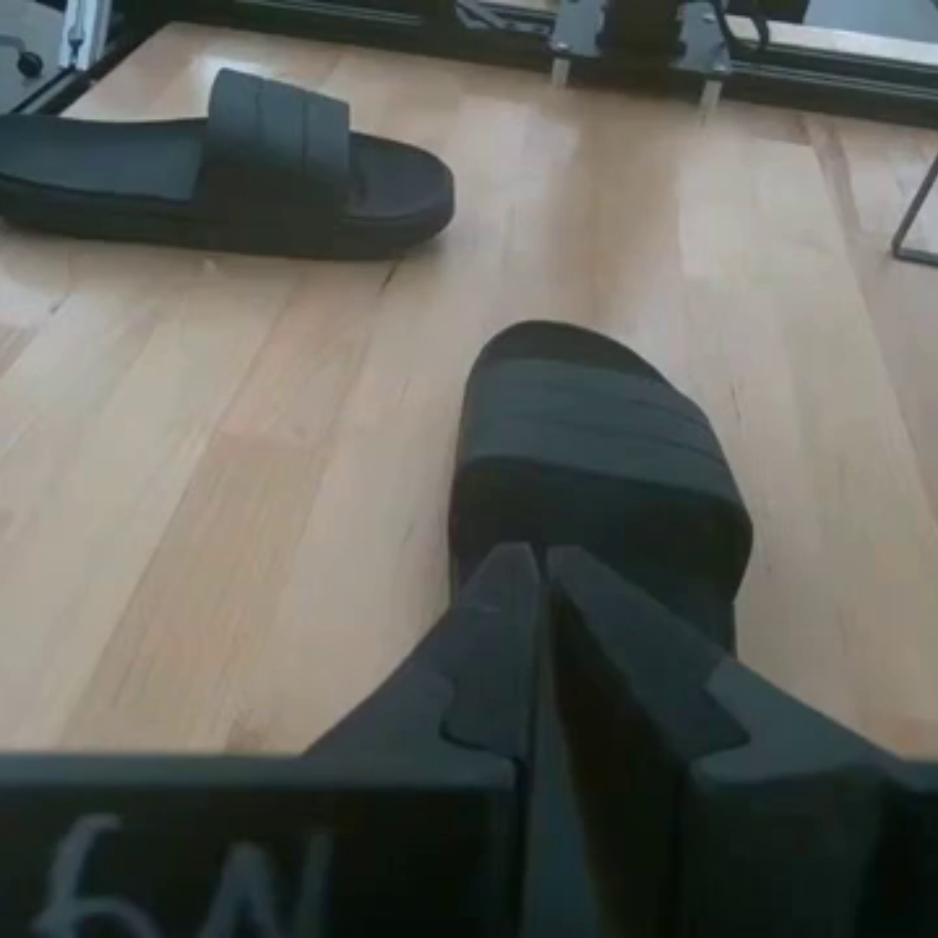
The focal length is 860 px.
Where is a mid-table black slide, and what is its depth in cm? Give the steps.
Pixel: (259, 181)
Endpoints: (202, 248), (218, 77)
Apparent size = √((218 − 202)² + (248 − 77)²) = 172 px
Actual size ≈ 7.9 cm
Depth = focal length × actual size / apparent size = 860 × 7.9 / 172 = 39.5 cm
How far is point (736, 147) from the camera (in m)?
0.548
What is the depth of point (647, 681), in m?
0.072
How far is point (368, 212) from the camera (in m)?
0.404
